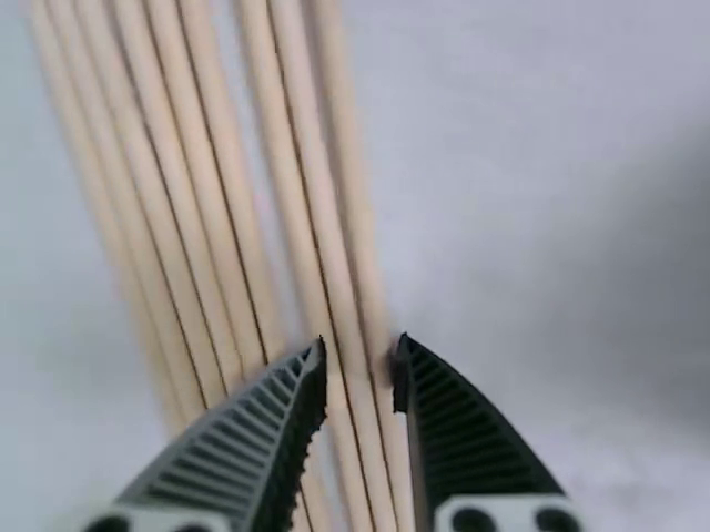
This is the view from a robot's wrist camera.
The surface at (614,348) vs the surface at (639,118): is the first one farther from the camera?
yes
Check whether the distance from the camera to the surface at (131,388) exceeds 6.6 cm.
yes
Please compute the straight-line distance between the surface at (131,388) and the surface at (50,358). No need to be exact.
about 2 cm
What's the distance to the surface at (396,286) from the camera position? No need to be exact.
about 13 cm
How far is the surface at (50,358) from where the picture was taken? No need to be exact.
about 14 cm
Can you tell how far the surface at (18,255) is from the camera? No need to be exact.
about 13 cm
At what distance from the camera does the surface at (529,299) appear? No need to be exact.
about 13 cm
